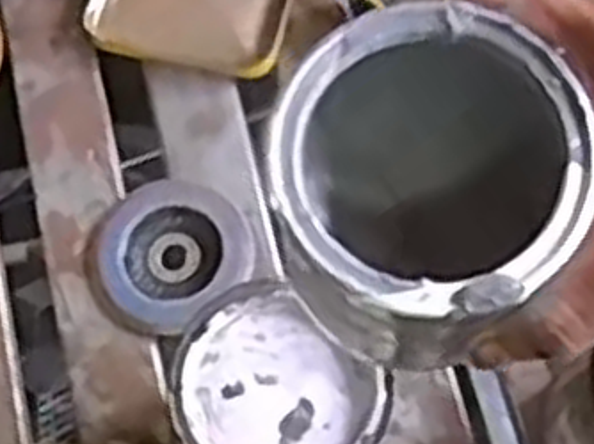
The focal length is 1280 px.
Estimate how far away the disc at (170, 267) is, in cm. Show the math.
Edges: (102, 308), (233, 205)
True size ≈ 9.3 cm
Size in pixels = √((233 − 102)² + (308 − 205)²) = 167 px
Distance from the camera = focal length × true size ÷ size in pixels = 1280 × 9.3 ÷ 167 = 71.3 cm
